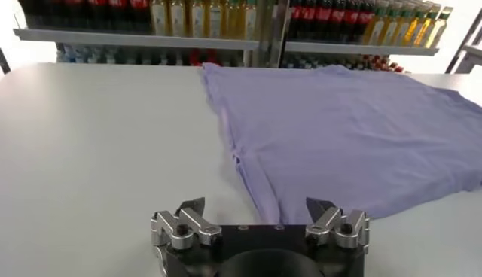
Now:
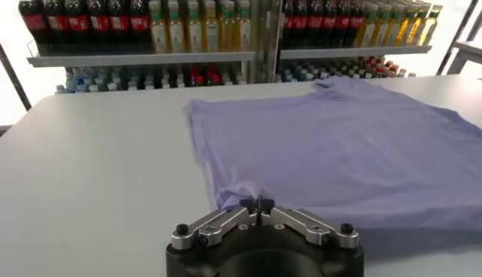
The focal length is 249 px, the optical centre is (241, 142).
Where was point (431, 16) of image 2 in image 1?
[441, 17]
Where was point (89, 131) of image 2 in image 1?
[73, 102]
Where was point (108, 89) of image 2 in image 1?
hidden
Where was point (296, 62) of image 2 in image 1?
[300, 56]
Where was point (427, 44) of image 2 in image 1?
[434, 46]
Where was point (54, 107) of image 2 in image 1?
[35, 75]
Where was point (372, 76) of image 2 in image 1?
hidden
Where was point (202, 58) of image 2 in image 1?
[204, 43]
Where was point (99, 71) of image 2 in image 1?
[92, 51]
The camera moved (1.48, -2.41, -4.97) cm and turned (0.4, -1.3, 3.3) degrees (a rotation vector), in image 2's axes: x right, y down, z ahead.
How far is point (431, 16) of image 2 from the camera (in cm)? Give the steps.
Match in image 1: (441, 17)
Lens distortion: small
With the camera's turn undone = (441, 17) rotated by (-0.4, 1.3, -3.3) degrees = (442, 5)
Parallax in x = 442 − 431 = 11 px
Pixels from centre = 442 − 241 = 201 px
Depth = (focal length × move right − pixels from centre × move ahead) ÷ parallax = (249 × 1.48 − 201 × (-4.97)) ÷ 11 = (368.52 − (-998.97)) ÷ 11 = 1367.49 ÷ 11 = 124.3 cm
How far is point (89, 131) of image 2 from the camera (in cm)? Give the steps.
Match in image 1: (73, 102)
Lens distortion: small
With the camera's turn undone = (73, 102) rotated by (-0.4, 1.3, -3.3) degrees = (79, 114)
Parallax in y = 114 − 131 = -17 px
Pixels from centre = 114 − 142 = -28 px
Depth = (focal length × move down − pixels from centre × move ahead) ÷ parallax = (249 × (-2.41) − (-28) × (-4.97)) ÷ (-17) = (-600.09 − 139.16) ÷ (-17) = -739.25 ÷ (-17) = 43.5 cm
